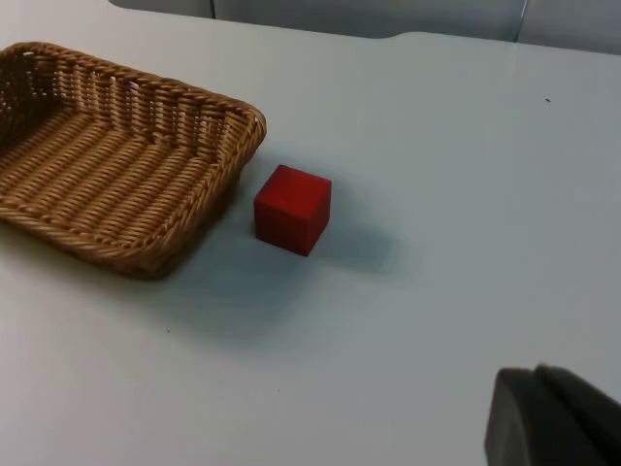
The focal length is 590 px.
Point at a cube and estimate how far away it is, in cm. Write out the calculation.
Location: (292, 209)
Edges: (278, 247), (306, 172)
Size in pixels = sqrt((306 - 278)^2 + (247 - 172)^2) = 80 px
Physical size: about 6.8 cm
Distance = focal length * physical size / size in pixels = 590 * 6.8 / 80 = 50.1 cm
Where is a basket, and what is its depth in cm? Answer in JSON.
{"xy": [97, 175], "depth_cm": 55.9}
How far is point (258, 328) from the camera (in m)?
0.458
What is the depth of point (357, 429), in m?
0.406
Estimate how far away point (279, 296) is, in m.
0.478
